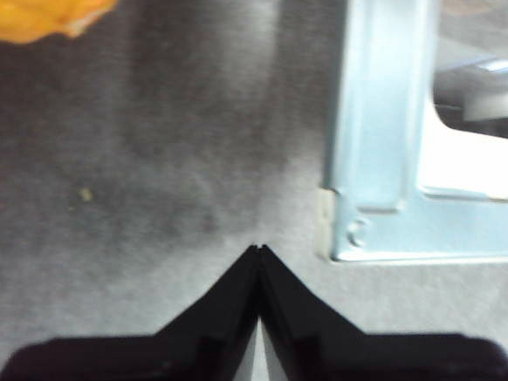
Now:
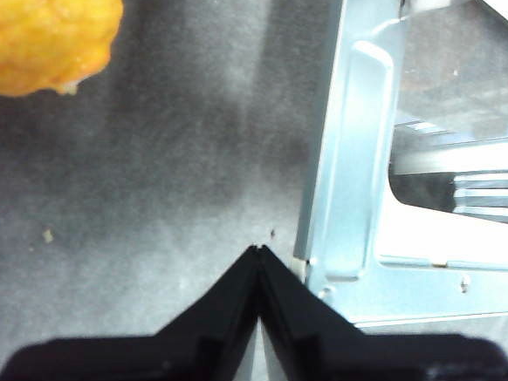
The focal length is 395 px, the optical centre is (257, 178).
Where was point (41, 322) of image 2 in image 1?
[90, 281]
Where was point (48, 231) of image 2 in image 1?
[86, 190]
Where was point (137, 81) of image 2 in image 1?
[157, 27]
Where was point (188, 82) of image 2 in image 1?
[212, 24]
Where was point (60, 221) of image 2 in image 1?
[96, 180]
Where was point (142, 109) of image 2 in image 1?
[166, 57]
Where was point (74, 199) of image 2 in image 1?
[108, 156]
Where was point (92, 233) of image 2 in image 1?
[129, 190]
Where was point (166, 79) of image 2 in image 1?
[187, 23]
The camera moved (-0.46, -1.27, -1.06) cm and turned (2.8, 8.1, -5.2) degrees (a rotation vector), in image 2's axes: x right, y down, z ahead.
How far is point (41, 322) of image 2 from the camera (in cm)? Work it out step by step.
Same point in image 1: (90, 281)
Lens distortion: small
Corrected for the turn = (90, 281) rotated by (-2.8, -8.1, 5.2) degrees = (6, 291)
Parallax in x = 6 - 41 = -35 px
Pixels from centre = 6 - 257 = -251 px
Depth = (focal length × move right - pixels from centre × move ahead) / parallax = (395 × (-0.46) - (-251) × (-1.06)) / (-35) = (-181.7 - 266.06) / (-35) = -447.76 / (-35) = 12.8 cm
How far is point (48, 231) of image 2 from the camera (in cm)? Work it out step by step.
Same point in image 1: (86, 190)
Lens distortion: small
Corrected for the turn = (86, 190) rotated by (-2.8, -8.1, 5.2) degrees = (13, 192)
Parallax in y = 192 - 231 = -39 px
Pixels from centre = 192 - 178 = 14 px
Depth = (focal length × move down - pixels from centre × move ahead) / parallax = (395 × (-1.27) - 14 × (-1.06)) / (-39) = (-501.65 - (-14.84)) / (-39) = -486.81 / (-39) = 12.5 cm
